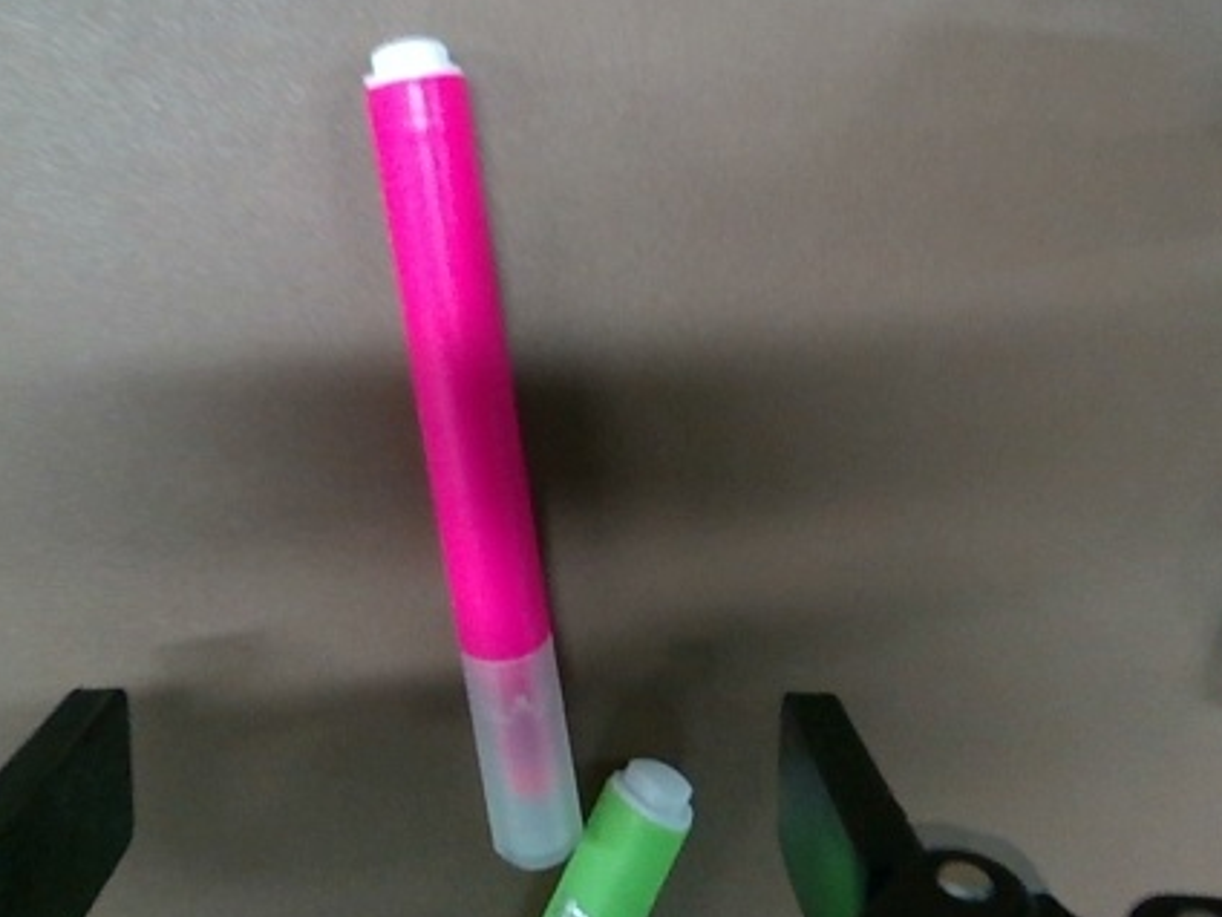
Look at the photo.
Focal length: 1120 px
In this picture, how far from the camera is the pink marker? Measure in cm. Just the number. 15.7
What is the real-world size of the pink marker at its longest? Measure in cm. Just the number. 12.9
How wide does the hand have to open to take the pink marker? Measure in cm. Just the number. 1.4
